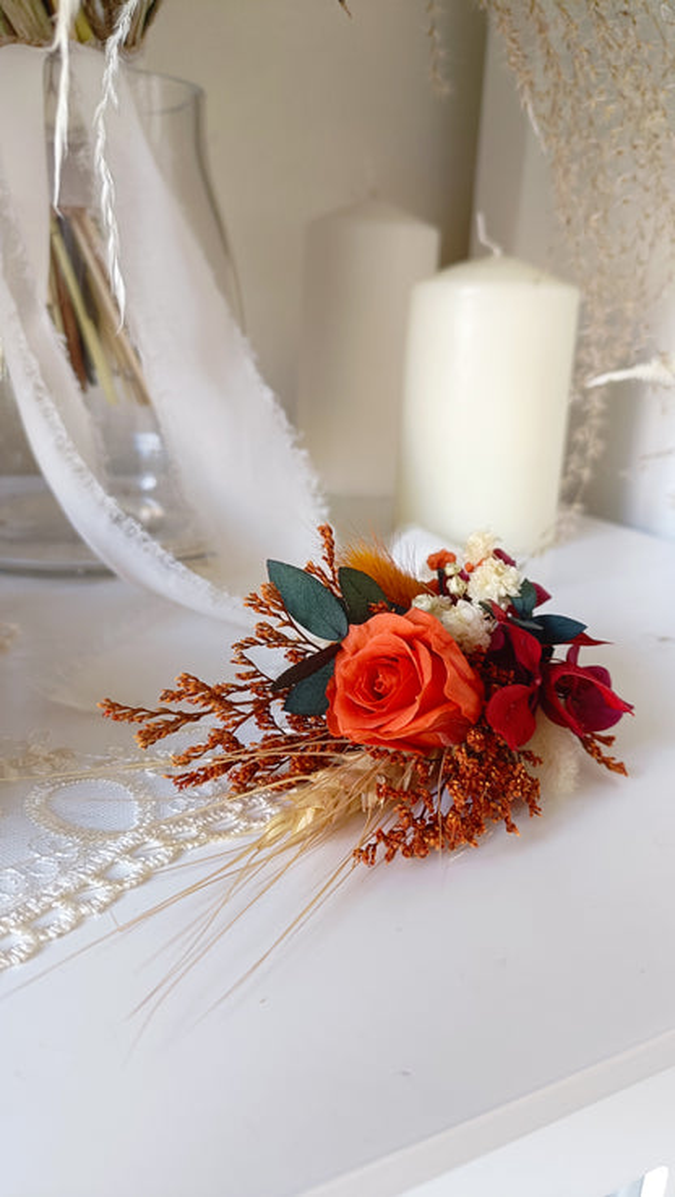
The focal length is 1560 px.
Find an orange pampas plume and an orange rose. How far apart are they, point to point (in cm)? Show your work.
Orange pampas plume: at (383, 571), depth: about 41.5 cm
Orange rose: at (403, 685), depth: about 36.7 cm
Gap across the image: about 2.8 cm
Depth gap = 41.5 - 36.7 = 4.8 cm
Distance = sqrt(gap across the image^2 + depth gap^2) = sqrt(2.8^2 + 4.8^2) = 5.6 cm
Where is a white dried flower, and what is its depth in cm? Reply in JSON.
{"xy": [555, 758], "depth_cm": 39.6}
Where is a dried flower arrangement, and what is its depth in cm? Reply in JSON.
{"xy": [393, 706], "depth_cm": 36.6}
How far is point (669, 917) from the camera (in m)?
0.350
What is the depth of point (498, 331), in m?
0.592
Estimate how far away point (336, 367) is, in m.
0.682
